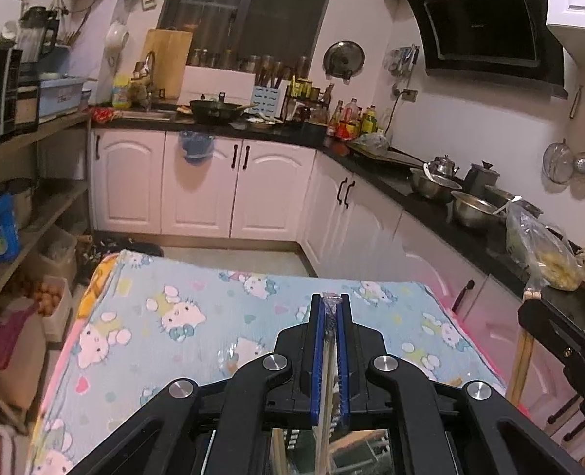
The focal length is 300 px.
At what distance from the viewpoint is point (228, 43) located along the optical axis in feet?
5.75

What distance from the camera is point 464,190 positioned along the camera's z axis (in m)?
1.05

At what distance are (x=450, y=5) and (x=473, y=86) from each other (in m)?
0.45

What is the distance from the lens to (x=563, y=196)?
2.529ft

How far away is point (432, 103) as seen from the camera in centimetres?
147.0

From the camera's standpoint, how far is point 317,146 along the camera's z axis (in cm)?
158.7

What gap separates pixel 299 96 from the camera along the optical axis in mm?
1883

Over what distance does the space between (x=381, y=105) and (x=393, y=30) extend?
65.2cm

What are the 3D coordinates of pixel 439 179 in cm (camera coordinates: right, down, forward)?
(48.3, -19.6, 89.9)

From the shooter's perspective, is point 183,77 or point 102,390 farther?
point 183,77

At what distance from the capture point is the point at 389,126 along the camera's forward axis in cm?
184.5

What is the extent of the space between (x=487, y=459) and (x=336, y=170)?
1.41 metres

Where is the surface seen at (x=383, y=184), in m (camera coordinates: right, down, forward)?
(0.318, -0.189, 1.009)

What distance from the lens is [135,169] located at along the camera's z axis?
1.39m

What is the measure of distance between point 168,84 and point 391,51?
1.57m

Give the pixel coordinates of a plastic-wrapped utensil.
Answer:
(331, 325)

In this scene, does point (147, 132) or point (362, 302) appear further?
point (147, 132)

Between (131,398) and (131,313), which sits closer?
(131,398)
